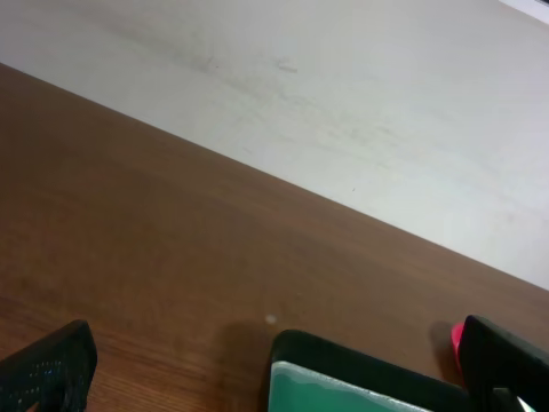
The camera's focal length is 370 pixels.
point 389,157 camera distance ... 24 inches
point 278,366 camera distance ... 11 inches
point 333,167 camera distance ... 24 inches
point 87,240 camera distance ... 14 inches
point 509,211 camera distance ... 25 inches
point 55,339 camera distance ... 3 inches
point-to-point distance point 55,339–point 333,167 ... 22 inches
